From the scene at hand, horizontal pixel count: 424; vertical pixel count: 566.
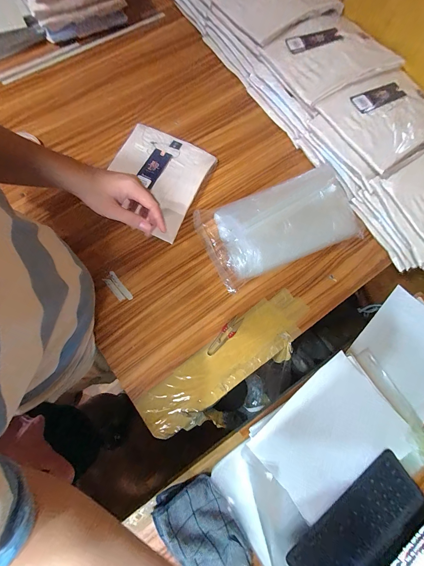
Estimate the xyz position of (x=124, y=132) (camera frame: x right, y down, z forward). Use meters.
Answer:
(-0.221, -0.375, 0.662)

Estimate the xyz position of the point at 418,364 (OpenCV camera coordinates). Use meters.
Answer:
(0.446, 0.178, 0.564)

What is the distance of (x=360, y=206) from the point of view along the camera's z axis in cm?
62.1

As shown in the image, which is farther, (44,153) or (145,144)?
(145,144)

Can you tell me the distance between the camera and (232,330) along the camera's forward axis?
54.4 cm

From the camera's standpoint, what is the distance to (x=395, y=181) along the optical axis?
1.780 ft

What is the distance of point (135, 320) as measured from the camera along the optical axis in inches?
21.09

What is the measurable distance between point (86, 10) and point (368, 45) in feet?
2.173

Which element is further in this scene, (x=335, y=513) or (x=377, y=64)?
(x=377, y=64)

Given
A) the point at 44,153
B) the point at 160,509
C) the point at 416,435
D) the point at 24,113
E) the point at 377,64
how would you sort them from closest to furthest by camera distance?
the point at 44,153 < the point at 160,509 < the point at 416,435 < the point at 377,64 < the point at 24,113

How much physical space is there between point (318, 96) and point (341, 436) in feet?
2.308

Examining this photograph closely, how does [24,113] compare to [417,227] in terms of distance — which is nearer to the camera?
[417,227]

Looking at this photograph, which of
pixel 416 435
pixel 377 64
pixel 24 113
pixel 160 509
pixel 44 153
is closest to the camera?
pixel 44 153

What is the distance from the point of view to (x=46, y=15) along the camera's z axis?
61.5 centimetres

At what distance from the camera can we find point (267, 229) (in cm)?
51.3

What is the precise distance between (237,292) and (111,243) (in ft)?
0.983

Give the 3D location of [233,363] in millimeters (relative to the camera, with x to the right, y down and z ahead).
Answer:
(43, 167, 525)

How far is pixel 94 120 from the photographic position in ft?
2.187

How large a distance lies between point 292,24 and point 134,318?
28.95 inches

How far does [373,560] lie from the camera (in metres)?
0.431

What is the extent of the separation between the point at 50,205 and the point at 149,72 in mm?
473

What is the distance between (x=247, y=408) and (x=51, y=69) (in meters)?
1.013

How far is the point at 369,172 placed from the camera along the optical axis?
1.858 feet
